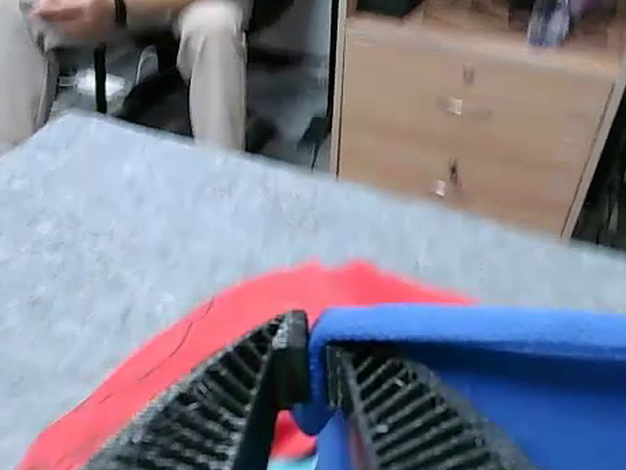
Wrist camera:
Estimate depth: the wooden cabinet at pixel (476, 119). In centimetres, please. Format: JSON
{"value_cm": 113.9}
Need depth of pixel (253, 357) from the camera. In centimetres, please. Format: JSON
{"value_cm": 11.4}
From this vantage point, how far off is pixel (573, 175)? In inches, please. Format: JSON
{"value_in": 44.5}
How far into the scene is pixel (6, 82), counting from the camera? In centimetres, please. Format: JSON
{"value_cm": 123.9}
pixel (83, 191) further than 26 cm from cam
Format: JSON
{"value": true}
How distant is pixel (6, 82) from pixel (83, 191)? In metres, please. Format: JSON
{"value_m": 0.842}
